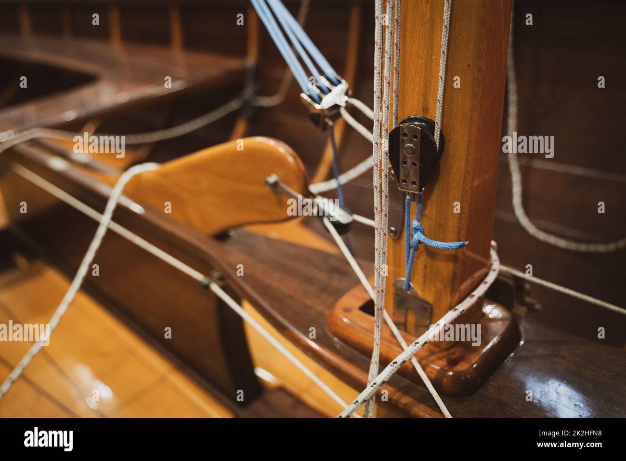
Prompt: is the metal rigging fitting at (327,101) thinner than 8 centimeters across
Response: Yes.

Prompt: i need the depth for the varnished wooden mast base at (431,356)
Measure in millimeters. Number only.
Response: 688

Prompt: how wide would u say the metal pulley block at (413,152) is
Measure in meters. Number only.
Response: 0.047

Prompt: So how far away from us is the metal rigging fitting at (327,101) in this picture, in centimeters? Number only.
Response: 68.2

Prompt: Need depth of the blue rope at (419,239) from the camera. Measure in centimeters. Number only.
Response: 64.1

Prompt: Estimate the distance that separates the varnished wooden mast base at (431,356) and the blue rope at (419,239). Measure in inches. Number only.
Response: 5.2

